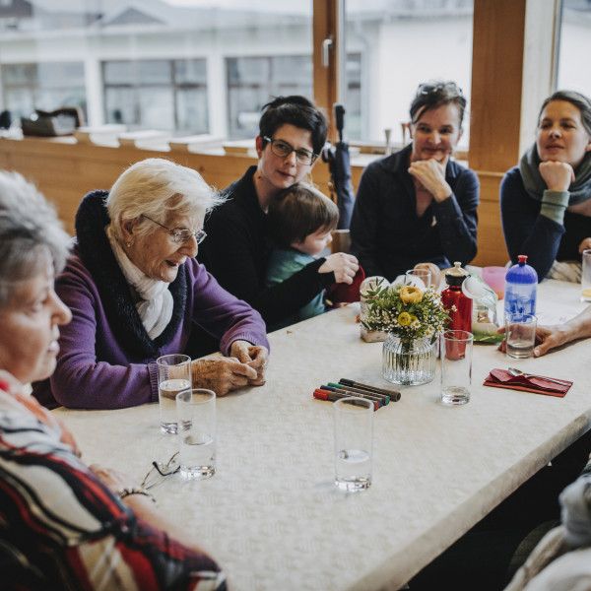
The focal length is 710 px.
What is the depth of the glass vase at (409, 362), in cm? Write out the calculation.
Edges: (382, 358), (436, 358)
Physical span across the view ≈ 12.9 cm
Span in the image = 436 - 382 = 54 px
Distance from the camera = focal length · physical span / span in the image = 710 · 12.9 / 54 = 169.6 cm
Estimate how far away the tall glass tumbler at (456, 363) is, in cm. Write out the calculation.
Edges: (456, 330), (456, 404)
Physical span across the view ≈ 16.4 cm
Span in the image = 404 - 330 = 74 px
Distance from the camera = focal length · physical span / span in the image = 710 · 16.4 / 74 = 157.4 cm
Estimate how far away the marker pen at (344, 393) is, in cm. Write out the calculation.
Edges: (314, 390), (385, 404)
Physical span across the view ≈ 16.2 cm
Span in the image = √((385 - 314)² + (404 - 390)²) = 72 px
Distance from the camera = focal length · physical span / span in the image = 710 · 16.2 / 72 = 159.8 cm
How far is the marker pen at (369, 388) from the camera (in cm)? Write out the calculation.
Edges: (340, 378), (400, 398)
Physical span across the view ≈ 14.4 cm
Span in the image = √((400 - 340)² + (398 - 378)²) = 63 px
Distance from the camera = focal length · physical span / span in the image = 710 · 14.4 / 63 = 162.3 cm
